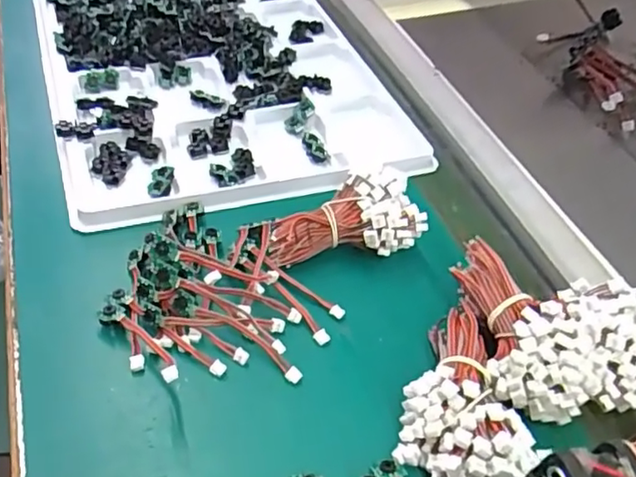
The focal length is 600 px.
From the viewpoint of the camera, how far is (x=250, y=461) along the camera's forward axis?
1.034 ft

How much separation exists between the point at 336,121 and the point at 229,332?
262mm

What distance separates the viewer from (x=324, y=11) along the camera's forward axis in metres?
0.67

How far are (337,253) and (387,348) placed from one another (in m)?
0.07

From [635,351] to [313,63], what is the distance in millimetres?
363

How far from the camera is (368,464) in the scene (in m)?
0.32

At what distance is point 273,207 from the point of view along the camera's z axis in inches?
18.18

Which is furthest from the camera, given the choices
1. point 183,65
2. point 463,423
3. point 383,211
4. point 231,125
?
point 183,65

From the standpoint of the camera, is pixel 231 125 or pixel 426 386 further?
pixel 231 125

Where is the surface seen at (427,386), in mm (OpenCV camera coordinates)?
(55, 77, 321)

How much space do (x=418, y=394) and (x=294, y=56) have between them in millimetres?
356

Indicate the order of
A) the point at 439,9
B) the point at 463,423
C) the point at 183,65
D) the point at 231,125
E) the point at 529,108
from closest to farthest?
the point at 463,423 < the point at 231,125 < the point at 183,65 < the point at 529,108 < the point at 439,9

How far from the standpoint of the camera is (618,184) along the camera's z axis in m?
0.54

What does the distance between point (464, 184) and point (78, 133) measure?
0.30 m

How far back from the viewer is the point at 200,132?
1.599 ft

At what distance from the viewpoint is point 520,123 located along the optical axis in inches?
24.09

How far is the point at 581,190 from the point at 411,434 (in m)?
0.32

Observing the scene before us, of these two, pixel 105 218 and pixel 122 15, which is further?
pixel 122 15

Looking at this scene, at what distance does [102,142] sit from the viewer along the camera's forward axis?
463 mm

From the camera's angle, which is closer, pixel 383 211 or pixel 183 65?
pixel 383 211

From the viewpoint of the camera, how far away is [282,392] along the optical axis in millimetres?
348

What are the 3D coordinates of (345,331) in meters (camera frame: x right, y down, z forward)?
(0.015, 0.059, 0.385)

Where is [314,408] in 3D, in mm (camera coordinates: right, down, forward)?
(-3, 97, 342)
